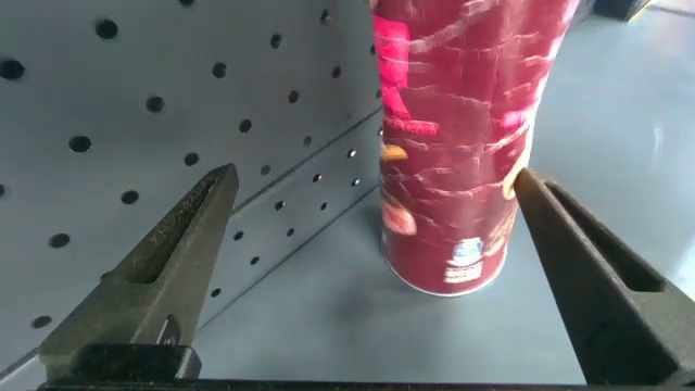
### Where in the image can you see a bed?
Not in frame.

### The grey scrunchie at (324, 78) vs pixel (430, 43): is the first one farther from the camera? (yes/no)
Not in this picture.

### How far into the scene is pixel (126, 148), counting from the camera?
115 mm.

### Estimate the camera's range to pixel (186, 76).
116 mm.

